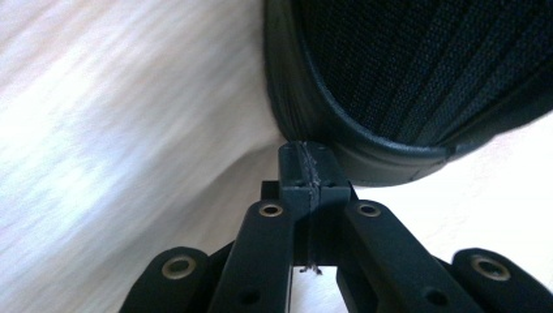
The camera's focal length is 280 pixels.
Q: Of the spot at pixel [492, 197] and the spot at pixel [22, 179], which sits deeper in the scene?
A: The spot at pixel [492, 197].
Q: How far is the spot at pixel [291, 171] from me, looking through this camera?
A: Around 8.3 centimetres.
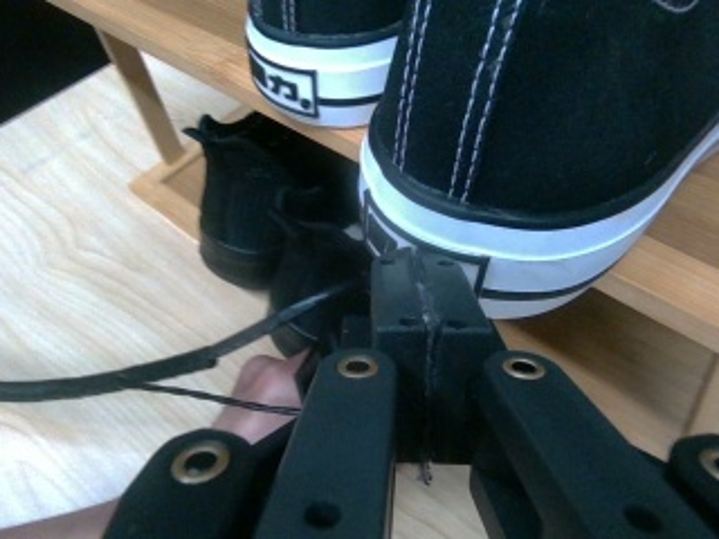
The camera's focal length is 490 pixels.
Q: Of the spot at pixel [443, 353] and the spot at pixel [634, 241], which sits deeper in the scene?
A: The spot at pixel [634, 241].
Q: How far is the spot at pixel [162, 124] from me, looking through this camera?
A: Around 40.5 centimetres.
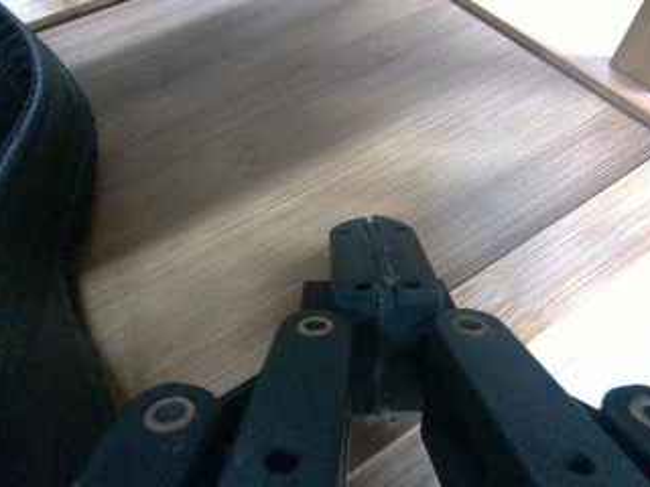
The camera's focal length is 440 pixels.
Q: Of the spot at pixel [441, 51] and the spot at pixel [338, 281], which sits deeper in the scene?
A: The spot at pixel [441, 51].
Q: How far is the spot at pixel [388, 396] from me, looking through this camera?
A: Around 8.1 centimetres.
